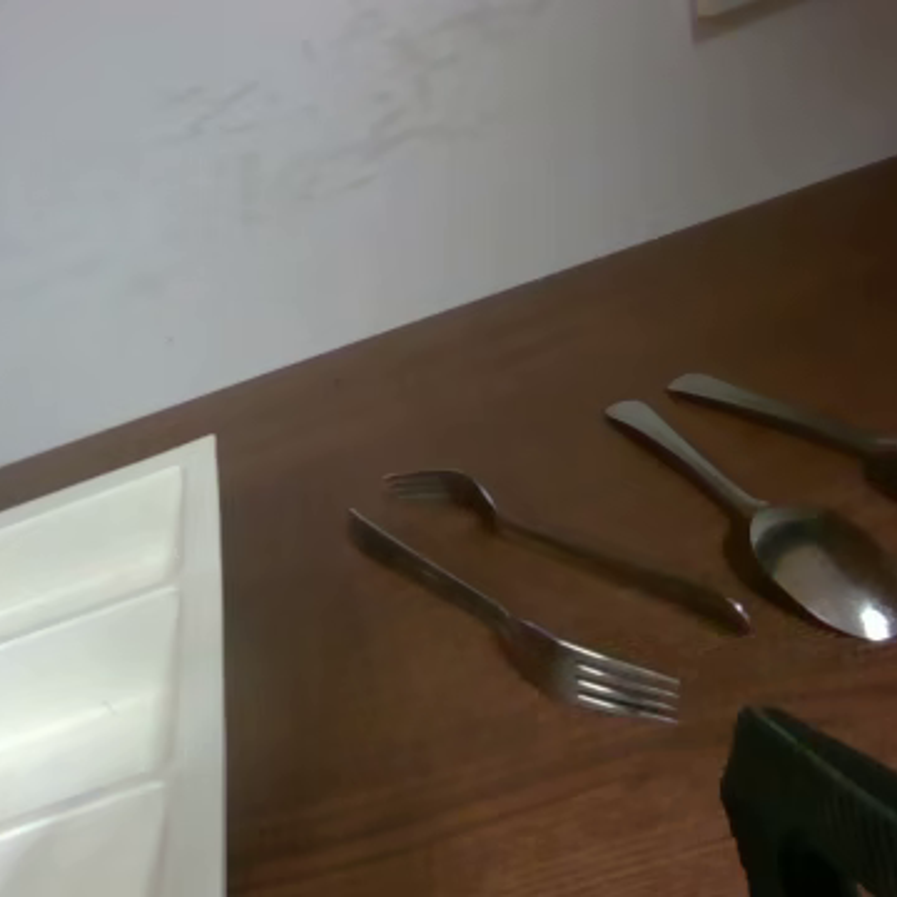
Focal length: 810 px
Would a leftward sideways sweep of the gripper, in the camera's view, be the direction that could clip the spoon at column 823, row 561?

no

If I exchange the positions of the thin metal utensil at column 452, row 487 and the slim metal handle at column 634, row 414, which way does the slim metal handle at column 634, row 414 travel in this photo, left or right?

left

Switching this landscape shot to portrait by rotating it 90 degrees to the right, is the thin metal utensil at column 452, row 487 below or above the slim metal handle at column 634, row 414?

above

If this photo were converted to a disparity image with closer points shown lighter, which would be lighter, the slim metal handle at column 634, row 414 or the spoon at column 823, row 561?

the spoon

Reading the image from its top edge downward, does the spoon at column 823, row 561 come before the slim metal handle at column 634, row 414?

no

